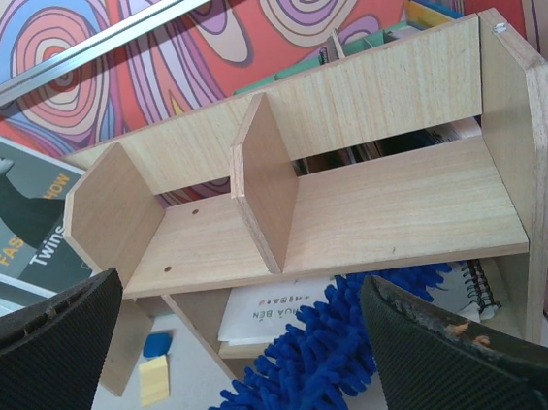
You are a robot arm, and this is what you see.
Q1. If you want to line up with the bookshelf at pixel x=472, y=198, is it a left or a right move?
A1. Right

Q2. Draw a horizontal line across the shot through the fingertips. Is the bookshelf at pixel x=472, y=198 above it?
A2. Yes

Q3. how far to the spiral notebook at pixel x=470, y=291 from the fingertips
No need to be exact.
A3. 311 mm

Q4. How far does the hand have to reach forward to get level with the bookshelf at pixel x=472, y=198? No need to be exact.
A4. 141 mm

